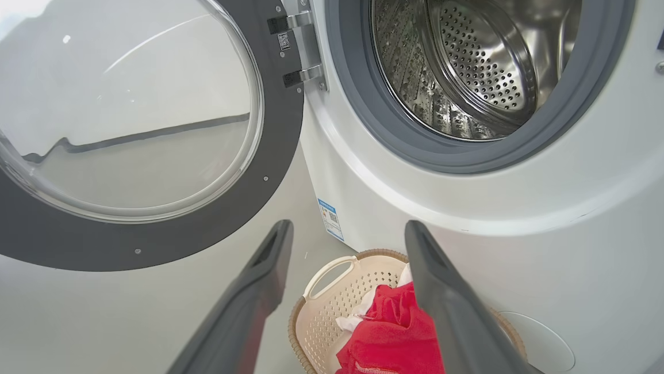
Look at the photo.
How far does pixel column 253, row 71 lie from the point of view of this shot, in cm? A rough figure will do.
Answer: About 44 cm
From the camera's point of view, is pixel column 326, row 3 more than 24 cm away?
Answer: Yes
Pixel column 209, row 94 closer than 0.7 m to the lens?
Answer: Yes
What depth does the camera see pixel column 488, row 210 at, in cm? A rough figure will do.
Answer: About 36 cm
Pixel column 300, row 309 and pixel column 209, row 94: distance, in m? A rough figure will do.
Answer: About 0.36 m
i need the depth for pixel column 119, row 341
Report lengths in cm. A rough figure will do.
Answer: About 58 cm
